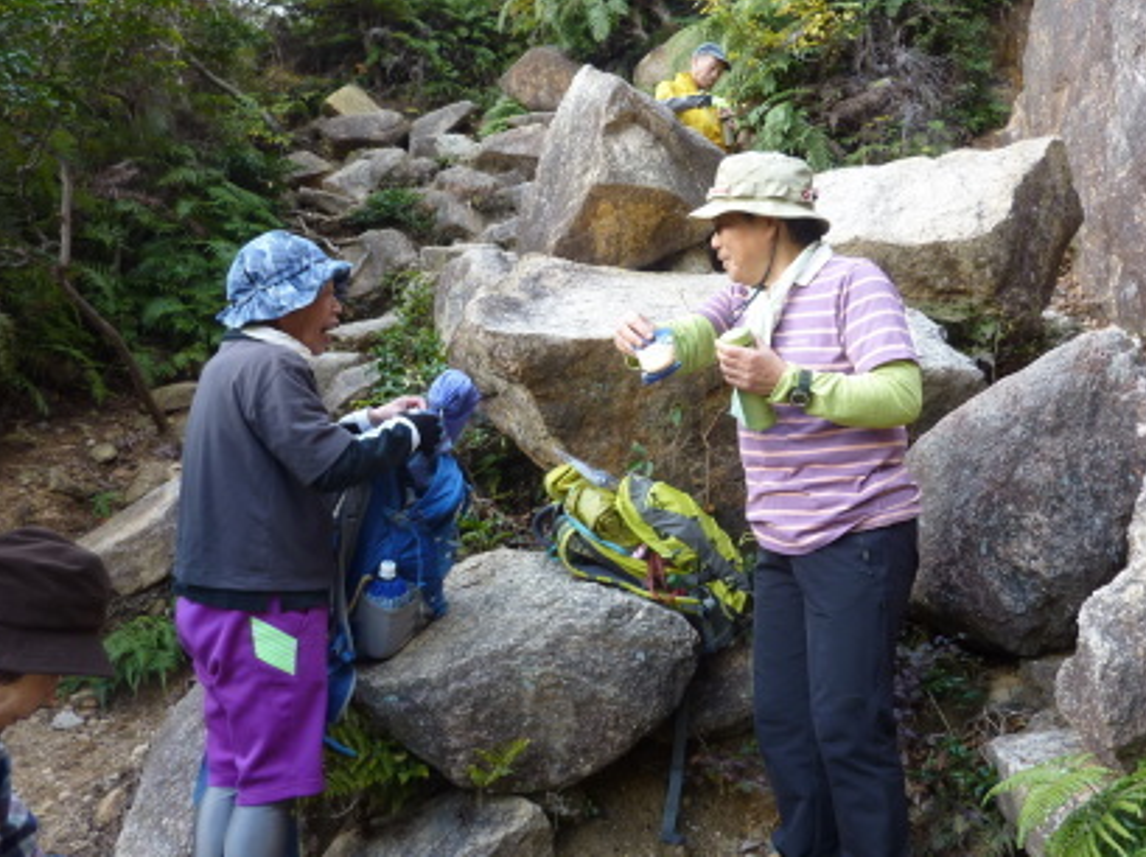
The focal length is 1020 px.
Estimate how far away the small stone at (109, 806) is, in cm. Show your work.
Opposite edges: (124, 792), (94, 824)
Physical size ~ 20.7 cm
Apparent size = sqrt((124 - 94)**2 + (824 - 792)**2) = 44 px
Depth = focal length * physical size / apparent size = 1020 * 20.7 / 44 = 479.9 cm
